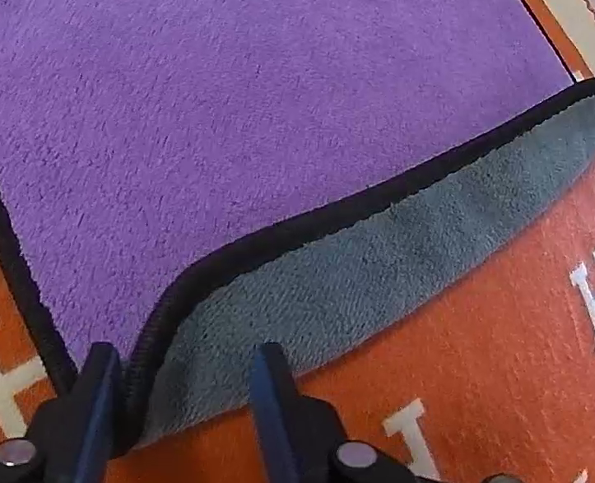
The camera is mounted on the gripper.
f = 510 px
Operator: What's the length of the vector from the spot at pixel (347,103) to the purple towel near (205,2)?
Robot: 6 cm.
Operator: Depth check: which is nearer the camera, the spot at pixel (433,20) or the purple towel near (205,2)?
Robot: The purple towel near (205,2).
Operator: Distance between the spot at pixel (16,306) and the spot at pixel (433,20) please
Robot: 21 cm.
